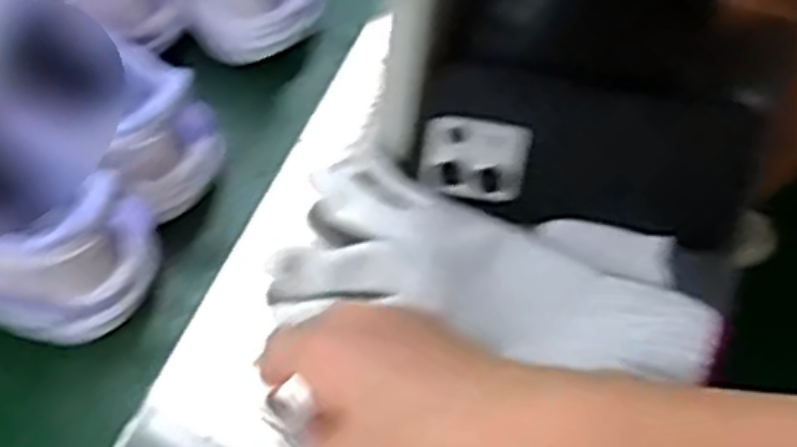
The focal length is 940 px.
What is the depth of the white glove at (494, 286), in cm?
45.8
